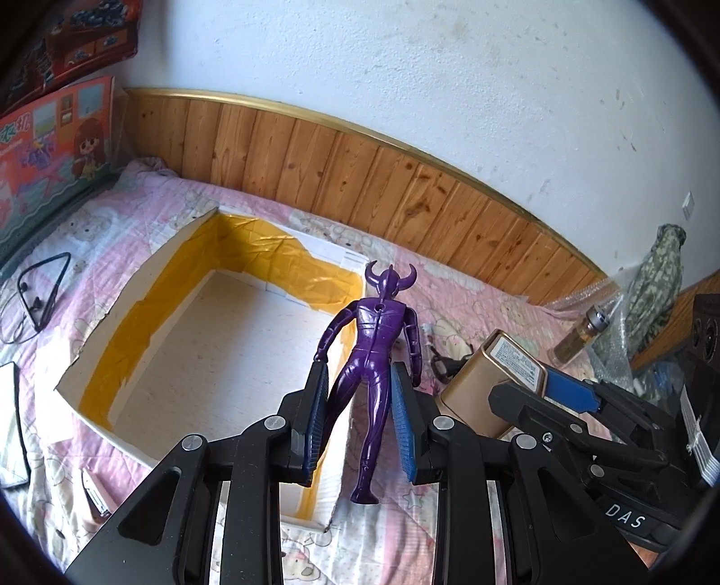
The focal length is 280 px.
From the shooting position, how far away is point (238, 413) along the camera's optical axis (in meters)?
0.271

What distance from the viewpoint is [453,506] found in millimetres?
46

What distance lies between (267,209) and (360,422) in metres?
0.464

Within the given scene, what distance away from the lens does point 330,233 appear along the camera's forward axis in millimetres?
588

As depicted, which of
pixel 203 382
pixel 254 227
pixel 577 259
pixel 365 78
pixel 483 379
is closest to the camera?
pixel 483 379

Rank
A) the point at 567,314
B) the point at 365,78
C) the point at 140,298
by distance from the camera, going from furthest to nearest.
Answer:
the point at 567,314 → the point at 365,78 → the point at 140,298

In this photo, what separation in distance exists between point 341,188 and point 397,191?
123mm

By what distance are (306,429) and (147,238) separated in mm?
497

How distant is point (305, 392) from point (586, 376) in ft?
2.829

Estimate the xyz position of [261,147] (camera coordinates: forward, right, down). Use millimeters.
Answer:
(519, -208, -329)

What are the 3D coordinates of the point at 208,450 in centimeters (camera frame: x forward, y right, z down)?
(6.5, -4.4, 4.5)

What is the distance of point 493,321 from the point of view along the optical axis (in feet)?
1.930

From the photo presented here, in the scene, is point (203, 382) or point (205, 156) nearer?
point (203, 382)

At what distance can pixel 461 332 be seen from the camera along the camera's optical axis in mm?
513

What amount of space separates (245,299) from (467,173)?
0.513 m

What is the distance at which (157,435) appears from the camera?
210mm

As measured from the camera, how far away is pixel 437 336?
1.575 ft

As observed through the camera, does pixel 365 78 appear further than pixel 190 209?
No

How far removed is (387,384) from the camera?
0.111 metres

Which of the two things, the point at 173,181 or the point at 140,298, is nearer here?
the point at 140,298

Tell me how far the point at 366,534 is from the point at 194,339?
309 mm

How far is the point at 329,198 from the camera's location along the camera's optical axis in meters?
0.596

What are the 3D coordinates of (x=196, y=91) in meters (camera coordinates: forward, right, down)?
(0.417, -0.359, -0.465)
